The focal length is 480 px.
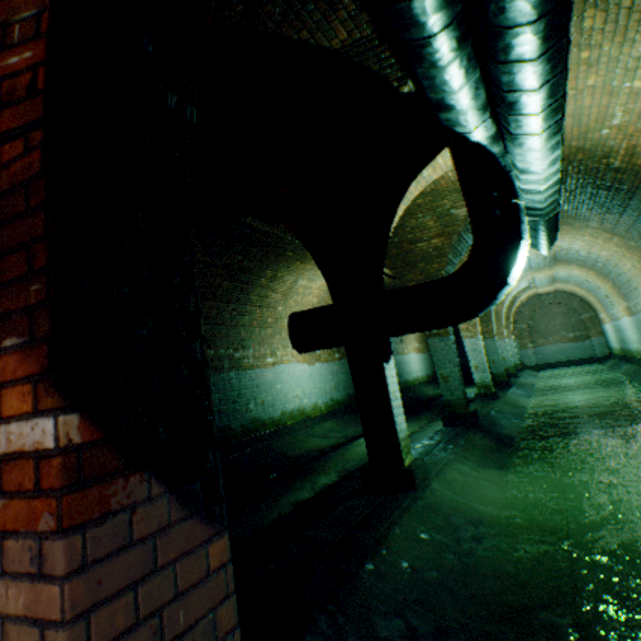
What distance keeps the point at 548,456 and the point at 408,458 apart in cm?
335

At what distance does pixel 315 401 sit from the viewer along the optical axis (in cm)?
1585

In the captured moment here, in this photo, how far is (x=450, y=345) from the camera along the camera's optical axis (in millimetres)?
10722

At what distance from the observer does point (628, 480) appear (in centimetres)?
707

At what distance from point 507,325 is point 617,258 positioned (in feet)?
45.4

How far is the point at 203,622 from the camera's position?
5.05 ft

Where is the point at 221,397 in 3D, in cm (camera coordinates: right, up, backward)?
(-235, -175, -1130)

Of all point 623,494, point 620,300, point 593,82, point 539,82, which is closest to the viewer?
point 539,82

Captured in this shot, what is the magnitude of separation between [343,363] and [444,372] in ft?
26.7

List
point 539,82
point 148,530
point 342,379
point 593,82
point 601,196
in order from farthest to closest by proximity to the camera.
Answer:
point 342,379 > point 601,196 > point 593,82 > point 539,82 > point 148,530

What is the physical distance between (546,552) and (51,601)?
4537mm

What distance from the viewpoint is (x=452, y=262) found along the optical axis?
1101cm

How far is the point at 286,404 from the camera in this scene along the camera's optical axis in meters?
14.1

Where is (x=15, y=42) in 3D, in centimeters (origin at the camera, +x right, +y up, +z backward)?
(-93, 85, -128)

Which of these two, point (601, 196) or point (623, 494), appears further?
point (601, 196)

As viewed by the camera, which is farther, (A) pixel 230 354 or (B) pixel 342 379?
(B) pixel 342 379

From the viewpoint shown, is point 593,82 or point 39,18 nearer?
point 39,18

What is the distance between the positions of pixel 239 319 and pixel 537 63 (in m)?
9.51

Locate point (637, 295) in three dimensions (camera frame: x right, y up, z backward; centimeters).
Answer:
(996, 95, -1690)

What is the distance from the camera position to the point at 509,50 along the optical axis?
3.49m

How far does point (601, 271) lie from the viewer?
63.1ft

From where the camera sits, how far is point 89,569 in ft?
3.93

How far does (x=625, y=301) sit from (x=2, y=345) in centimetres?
2188
